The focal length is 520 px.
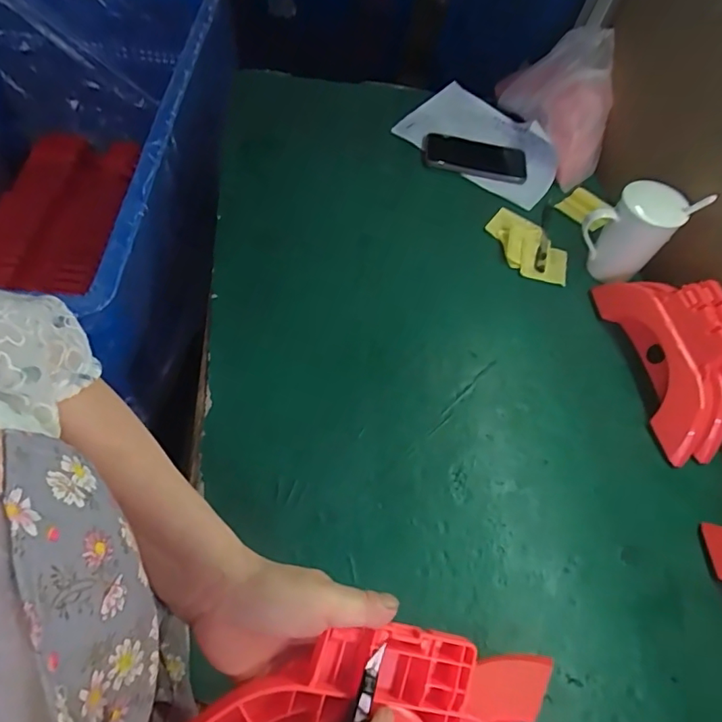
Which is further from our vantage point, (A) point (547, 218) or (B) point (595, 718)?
(A) point (547, 218)

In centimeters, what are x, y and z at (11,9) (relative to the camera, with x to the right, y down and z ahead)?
(-67.5, -67.8, 100.9)

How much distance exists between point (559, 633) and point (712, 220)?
0.47m

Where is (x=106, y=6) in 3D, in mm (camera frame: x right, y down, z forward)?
(-495, -690, 1018)

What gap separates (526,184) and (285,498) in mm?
577

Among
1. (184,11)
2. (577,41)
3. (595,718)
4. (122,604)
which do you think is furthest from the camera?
(184,11)

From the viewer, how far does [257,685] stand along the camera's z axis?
0.29m

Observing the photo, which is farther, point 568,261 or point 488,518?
point 568,261

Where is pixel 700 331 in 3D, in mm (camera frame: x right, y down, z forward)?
(363, -31, 560)

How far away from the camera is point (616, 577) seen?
50.5 centimetres

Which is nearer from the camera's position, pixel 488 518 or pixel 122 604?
pixel 122 604

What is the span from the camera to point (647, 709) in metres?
0.45

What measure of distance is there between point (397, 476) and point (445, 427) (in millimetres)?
80

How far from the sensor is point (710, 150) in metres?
0.71

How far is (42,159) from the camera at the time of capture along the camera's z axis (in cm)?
120.1

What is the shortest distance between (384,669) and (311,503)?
21.6 cm

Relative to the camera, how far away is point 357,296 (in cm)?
66.7

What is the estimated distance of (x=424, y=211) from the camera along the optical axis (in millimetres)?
767

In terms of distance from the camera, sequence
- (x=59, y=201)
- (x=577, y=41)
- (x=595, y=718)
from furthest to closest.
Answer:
(x=59, y=201)
(x=577, y=41)
(x=595, y=718)

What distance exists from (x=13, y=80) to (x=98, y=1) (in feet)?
0.89

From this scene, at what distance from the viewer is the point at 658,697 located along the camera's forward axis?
0.46 metres

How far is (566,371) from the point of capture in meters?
0.63

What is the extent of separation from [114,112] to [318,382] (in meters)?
0.97
